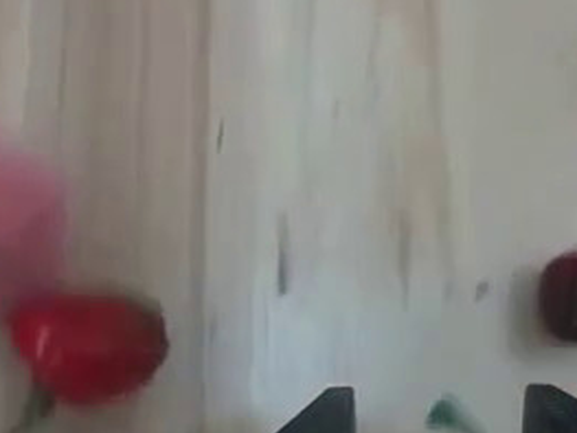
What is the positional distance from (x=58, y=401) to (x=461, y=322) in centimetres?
8.2

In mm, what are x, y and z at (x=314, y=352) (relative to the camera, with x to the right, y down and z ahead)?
(5, 27, 142)

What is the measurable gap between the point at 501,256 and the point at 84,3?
103mm

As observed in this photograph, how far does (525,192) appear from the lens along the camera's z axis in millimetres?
165

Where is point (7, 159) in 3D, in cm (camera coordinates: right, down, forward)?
(-4.3, -0.8, 11.7)

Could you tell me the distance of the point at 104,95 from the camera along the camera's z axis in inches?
5.82

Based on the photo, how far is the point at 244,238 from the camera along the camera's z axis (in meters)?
0.146

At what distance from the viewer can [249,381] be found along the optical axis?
0.137 metres

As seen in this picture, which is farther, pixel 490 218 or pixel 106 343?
pixel 490 218

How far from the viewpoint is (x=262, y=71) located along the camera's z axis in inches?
6.21

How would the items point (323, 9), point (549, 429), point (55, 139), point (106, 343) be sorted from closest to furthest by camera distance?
1. point (549, 429)
2. point (106, 343)
3. point (55, 139)
4. point (323, 9)

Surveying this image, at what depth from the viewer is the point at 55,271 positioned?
123 mm

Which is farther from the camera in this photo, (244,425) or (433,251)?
(433,251)

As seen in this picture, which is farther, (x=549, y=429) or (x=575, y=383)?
(x=575, y=383)

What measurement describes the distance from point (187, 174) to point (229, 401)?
46mm

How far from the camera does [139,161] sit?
14.6 centimetres

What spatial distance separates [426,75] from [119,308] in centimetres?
9.0

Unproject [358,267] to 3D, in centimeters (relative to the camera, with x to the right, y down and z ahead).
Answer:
(1.5, 1.1, 15.0)

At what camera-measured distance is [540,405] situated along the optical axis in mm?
92

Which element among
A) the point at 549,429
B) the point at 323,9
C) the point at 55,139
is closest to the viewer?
the point at 549,429

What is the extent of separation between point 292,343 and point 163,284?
0.090 ft

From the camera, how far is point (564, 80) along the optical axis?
0.178m
